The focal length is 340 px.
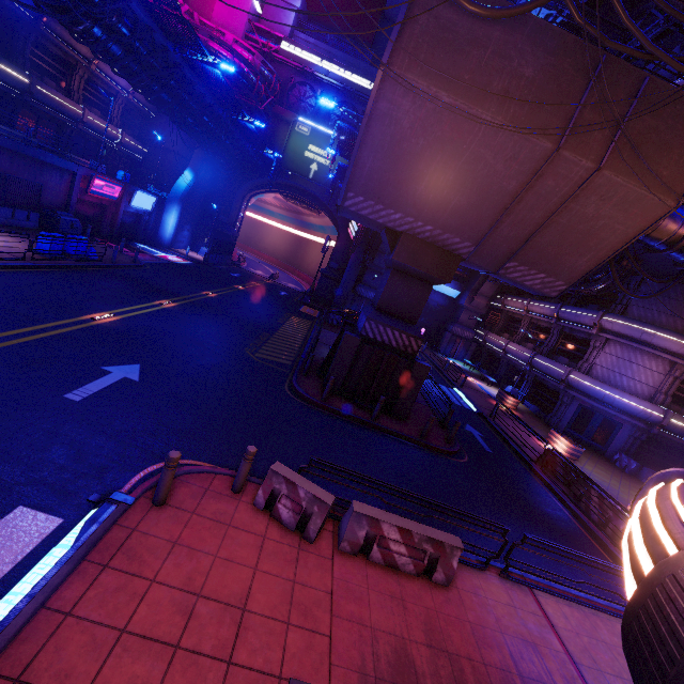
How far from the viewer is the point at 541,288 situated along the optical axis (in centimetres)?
1449

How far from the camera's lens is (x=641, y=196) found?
10719 millimetres

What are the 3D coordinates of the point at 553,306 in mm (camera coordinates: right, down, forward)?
(18863, -3200, 30562)

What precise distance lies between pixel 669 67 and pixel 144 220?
173 ft

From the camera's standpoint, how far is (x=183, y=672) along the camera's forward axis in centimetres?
417

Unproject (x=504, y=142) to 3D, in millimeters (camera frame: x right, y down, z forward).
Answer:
(5023, -6142, 10539)

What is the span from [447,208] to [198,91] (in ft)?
68.2

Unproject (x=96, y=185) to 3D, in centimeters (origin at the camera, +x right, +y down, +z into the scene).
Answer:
(-1823, -1164, 2542)

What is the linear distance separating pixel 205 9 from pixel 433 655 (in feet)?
169

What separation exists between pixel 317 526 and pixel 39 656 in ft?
13.5

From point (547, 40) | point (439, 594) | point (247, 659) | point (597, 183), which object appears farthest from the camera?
point (597, 183)

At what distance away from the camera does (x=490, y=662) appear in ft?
19.4

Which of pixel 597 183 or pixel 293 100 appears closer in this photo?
pixel 597 183

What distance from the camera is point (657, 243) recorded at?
13.3 meters

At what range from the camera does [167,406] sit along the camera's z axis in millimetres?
9578

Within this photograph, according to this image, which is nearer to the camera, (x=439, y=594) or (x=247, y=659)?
(x=247, y=659)

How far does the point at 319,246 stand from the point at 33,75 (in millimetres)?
42063

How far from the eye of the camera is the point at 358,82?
3862cm

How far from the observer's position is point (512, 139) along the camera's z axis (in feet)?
34.2

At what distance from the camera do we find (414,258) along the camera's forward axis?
14.3m

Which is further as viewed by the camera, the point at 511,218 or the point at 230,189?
the point at 230,189

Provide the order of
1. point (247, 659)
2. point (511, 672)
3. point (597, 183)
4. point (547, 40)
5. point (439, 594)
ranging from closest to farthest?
point (247, 659) → point (511, 672) → point (439, 594) → point (547, 40) → point (597, 183)

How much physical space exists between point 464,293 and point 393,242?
100 feet
